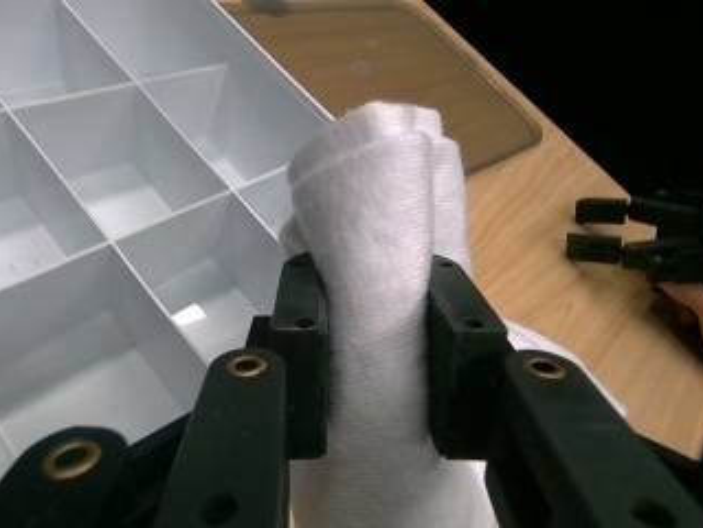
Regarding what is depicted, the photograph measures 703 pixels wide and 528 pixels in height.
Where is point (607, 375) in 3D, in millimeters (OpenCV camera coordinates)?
(211, 92, 406)

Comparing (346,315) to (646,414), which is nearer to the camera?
(346,315)

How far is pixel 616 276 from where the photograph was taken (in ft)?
1.604

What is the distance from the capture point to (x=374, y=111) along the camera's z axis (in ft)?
0.302

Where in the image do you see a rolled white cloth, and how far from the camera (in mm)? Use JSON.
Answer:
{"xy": [381, 232], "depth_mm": 89}

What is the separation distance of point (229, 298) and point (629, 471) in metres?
0.258

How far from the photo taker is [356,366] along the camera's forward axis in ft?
0.288

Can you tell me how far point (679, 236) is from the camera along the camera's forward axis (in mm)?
407

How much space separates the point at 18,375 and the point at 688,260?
45.7 centimetres

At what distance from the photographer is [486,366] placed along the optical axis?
3.04 inches

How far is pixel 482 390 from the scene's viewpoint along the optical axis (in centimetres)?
7.8

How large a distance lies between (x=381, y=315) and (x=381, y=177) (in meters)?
0.026

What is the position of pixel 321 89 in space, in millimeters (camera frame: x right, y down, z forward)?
(-30, -174, 474)

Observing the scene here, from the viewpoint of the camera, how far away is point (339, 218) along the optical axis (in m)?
0.091

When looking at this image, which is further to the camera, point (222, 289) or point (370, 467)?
point (222, 289)

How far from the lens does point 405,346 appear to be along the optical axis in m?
0.089

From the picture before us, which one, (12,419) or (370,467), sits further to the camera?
(12,419)
